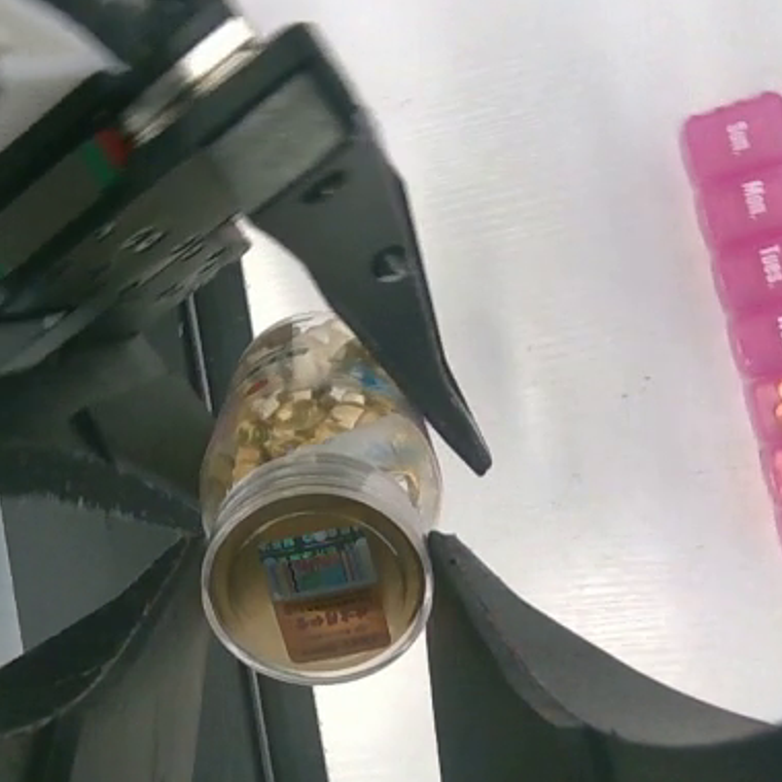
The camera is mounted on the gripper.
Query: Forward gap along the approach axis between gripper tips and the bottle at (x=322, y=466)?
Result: Around 0.5 in.
